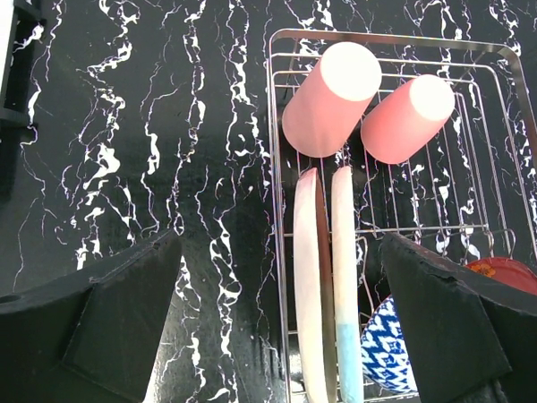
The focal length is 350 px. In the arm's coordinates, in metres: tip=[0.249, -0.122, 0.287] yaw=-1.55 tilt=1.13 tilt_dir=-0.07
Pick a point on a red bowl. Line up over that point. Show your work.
Red bowl: pixel (510, 271)
Going straight down, the gripper lands at: (242, 267)
Offset right in the image ≈ 0.275 m
Offset up in the image ≈ -0.005 m
Image right, in the arm's axes = (cos(yaw), sin(yaw)) = (cos(-1.55), sin(-1.55)) = (0.021, -1.000)
Image up, in the arm's axes = (-sin(yaw), cos(yaw)) = (1.000, 0.021)
Move = offset right · image right + offset up · image up = 0.275 · (0.021, -1.000) + (-0.005) · (1.000, 0.021) = (0.001, -0.275) m
Goal = tip + move = (0.249, -0.122) + (0.001, -0.275) = (0.250, -0.397) m
Distance to move = √(0.001² + (-0.275)²) = 0.275 m
Lined up before the move (within 0.02 m)? 0.275 ≥ 0.02, so no
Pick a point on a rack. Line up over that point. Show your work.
Rack: pixel (462, 197)
Going straight down, the gripper lands at: (242, 267)
Offset right in the image ≈ 0.302 m
Offset up in the image ≈ 0.101 m
Image right, in the arm's axes = (cos(yaw), sin(yaw)) = (cos(-1.55), sin(-1.55)) = (0.021, -1.000)
Image up, in the arm's axes = (-sin(yaw), cos(yaw)) = (1.000, 0.021)
Move = offset right · image right + offset up · image up = 0.302 · (0.021, -1.000) + 0.101 · (1.000, 0.021) = (0.107, -0.300) m
Goal = tip + move = (0.249, -0.122) + (0.107, -0.300) = (0.356, -0.422) m
Distance to move = √(0.107² + (-0.300)²) = 0.319 m
Lined up before the move (within 0.02 m)? 0.319 ≥ 0.02, so no
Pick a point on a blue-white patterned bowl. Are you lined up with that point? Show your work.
Blue-white patterned bowl: pixel (387, 365)
Going straight down, the gripper lands at: (242, 267)
Offset right in the image ≈ 0.128 m
Offset up in the image ≈ -0.092 m
Image right, in the arm's axes = (cos(yaw), sin(yaw)) = (cos(-1.55), sin(-1.55)) = (0.021, -1.000)
Image up, in the arm's axes = (-sin(yaw), cos(yaw)) = (1.000, 0.021)
Move = offset right · image right + offset up · image up = 0.128 · (0.021, -1.000) + (-0.092) · (1.000, 0.021) = (-0.089, -0.130) m
Goal = tip + move = (0.249, -0.122) + (-0.089, -0.130) = (0.160, -0.252) m
Distance to move = √((-0.089)² + (-0.130)²) = 0.158 m
Lined up (within 0.02 m)? 0.158 ≥ 0.02, so no
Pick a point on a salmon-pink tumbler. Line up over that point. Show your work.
Salmon-pink tumbler: pixel (323, 112)
Going straight down, the gripper lands at: (242, 267)
Offset right in the image ≈ 0.065 m
Offset up in the image ≈ 0.145 m
Image right, in the arm's axes = (cos(yaw), sin(yaw)) = (cos(-1.55), sin(-1.55)) = (0.021, -1.000)
Image up, in the arm's axes = (-sin(yaw), cos(yaw)) = (1.000, 0.021)
Move = offset right · image right + offset up · image up = 0.065 · (0.021, -1.000) + 0.145 · (1.000, 0.021) = (0.146, -0.062) m
Goal = tip + move = (0.249, -0.122) + (0.146, -0.062) = (0.395, -0.184) m
Distance to move = √(0.146² + (-0.062)²) = 0.159 m
Lined up before the move (within 0.02 m)? 0.159 ≥ 0.02, so no
